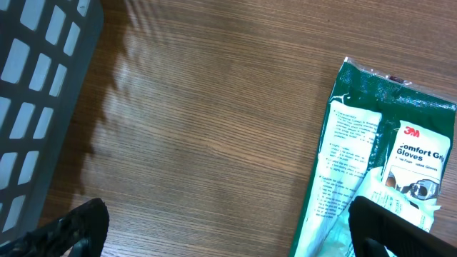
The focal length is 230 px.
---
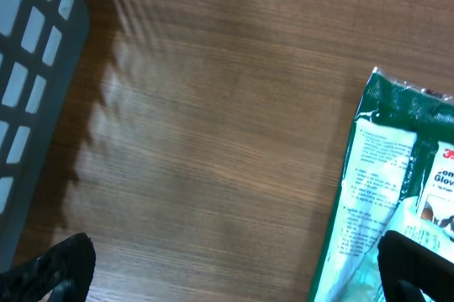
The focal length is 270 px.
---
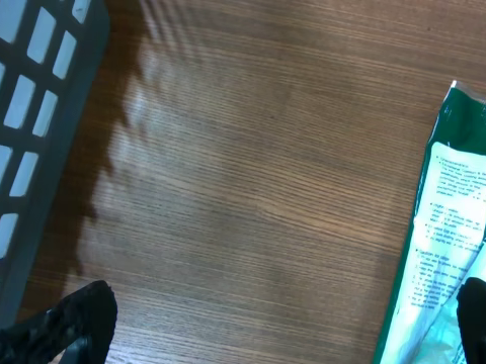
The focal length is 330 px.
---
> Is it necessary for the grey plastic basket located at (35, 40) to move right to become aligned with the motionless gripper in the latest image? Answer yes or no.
Yes.
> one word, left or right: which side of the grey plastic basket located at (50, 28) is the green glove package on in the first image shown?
Right.
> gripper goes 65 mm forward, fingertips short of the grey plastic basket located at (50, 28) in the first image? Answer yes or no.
Yes.
